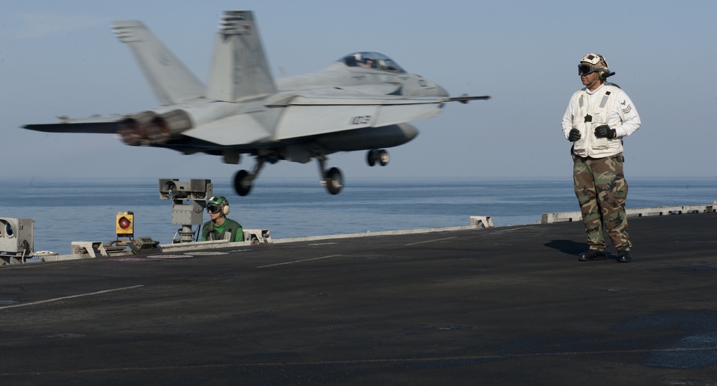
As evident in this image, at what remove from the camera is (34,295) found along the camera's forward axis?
980 cm

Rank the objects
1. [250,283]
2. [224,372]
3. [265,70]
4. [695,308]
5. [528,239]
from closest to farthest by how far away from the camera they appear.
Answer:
1. [224,372]
2. [695,308]
3. [250,283]
4. [528,239]
5. [265,70]

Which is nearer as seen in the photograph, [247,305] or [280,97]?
[247,305]

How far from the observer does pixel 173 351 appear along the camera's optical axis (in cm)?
630

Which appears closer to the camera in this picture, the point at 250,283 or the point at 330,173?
the point at 250,283

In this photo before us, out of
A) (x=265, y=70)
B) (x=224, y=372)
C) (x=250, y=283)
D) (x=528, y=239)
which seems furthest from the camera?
(x=265, y=70)

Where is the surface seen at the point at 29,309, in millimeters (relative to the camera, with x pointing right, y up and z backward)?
(-3424, -1211, -8656)

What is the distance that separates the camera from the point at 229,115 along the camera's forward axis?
81.0 feet

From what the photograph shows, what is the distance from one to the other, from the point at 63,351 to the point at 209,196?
2517cm

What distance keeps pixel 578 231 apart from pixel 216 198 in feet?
30.0

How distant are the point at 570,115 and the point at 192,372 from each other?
28.6ft

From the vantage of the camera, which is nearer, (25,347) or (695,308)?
(25,347)

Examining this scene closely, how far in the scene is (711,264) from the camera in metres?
11.8

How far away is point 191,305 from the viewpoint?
8.86 meters

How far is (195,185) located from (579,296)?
23.9 metres

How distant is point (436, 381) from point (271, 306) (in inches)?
144

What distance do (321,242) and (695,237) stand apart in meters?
8.31

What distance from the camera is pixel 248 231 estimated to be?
22.6m

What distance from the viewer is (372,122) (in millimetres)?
27266

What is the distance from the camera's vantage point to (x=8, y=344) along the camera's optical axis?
6719 millimetres

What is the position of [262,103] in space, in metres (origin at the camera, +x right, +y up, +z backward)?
(-3.02, 2.82, -26.30)

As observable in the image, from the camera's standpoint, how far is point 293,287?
404 inches

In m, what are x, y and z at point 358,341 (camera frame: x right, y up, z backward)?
(0.00, -1.18, -6.61)
